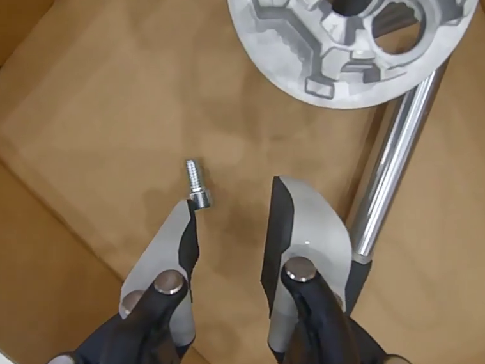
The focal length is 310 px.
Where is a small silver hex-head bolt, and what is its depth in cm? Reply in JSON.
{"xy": [196, 183], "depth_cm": 14.0}
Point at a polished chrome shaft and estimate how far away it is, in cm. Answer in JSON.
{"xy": [397, 151], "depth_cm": 12.7}
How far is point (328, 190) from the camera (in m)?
0.147
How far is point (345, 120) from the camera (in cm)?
13.4
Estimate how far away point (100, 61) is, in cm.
13.2
